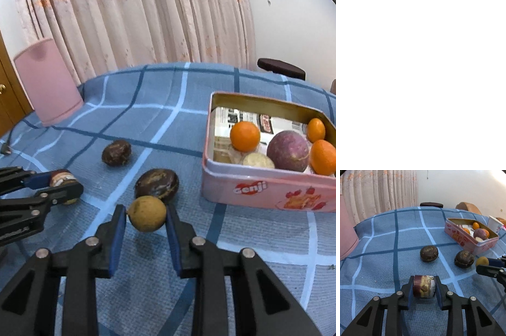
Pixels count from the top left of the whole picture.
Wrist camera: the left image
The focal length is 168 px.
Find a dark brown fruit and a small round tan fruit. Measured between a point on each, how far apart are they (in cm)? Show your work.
Dark brown fruit: pixel (157, 186), depth ~ 14.2 cm
Small round tan fruit: pixel (146, 210), depth ~ 10.7 cm
Gap across the image ~ 1.5 cm
Depth gap = 14.2 - 10.7 = 3.5 cm
Total distance = sqrt(gap across the image**2 + depth gap**2) = sqrt(1.5**2 + 3.5**2) = 3.8 cm
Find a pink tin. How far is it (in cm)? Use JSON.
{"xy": [277, 190], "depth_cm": 10.4}
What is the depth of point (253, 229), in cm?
11.4
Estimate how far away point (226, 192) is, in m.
0.128
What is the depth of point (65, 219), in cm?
16.5
